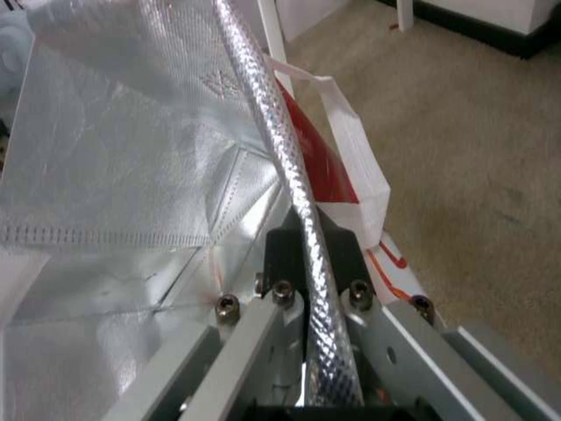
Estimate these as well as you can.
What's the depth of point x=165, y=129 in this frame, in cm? 23.3
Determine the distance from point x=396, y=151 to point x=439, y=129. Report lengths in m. 0.123
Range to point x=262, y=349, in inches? 3.0
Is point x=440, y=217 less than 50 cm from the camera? No
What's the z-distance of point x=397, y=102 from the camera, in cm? 89.6
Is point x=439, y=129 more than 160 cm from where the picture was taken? No
